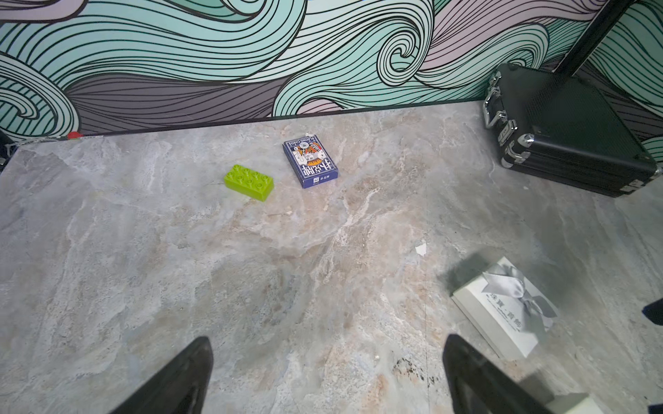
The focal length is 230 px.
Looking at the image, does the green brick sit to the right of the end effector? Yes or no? no
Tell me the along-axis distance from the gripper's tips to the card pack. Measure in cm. around 29.8 cm
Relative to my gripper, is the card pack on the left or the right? left
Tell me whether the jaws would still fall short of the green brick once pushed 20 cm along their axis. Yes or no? yes
